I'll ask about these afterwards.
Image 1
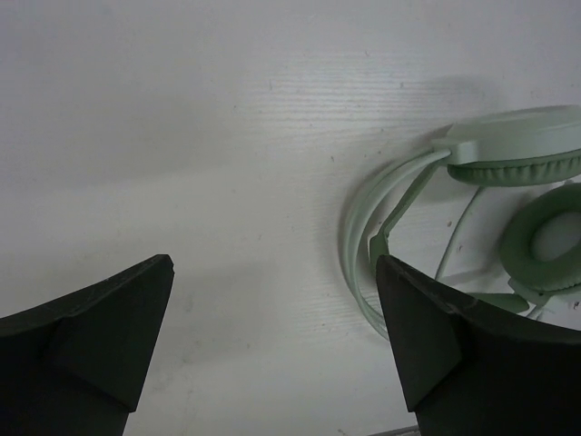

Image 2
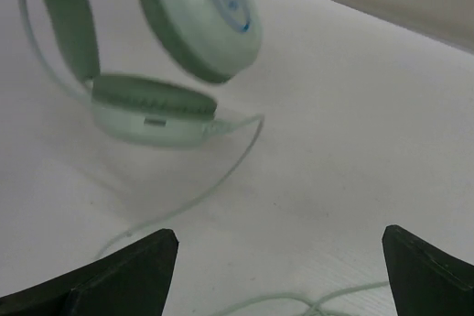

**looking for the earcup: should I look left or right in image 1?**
right

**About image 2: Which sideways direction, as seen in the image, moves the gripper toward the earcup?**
left

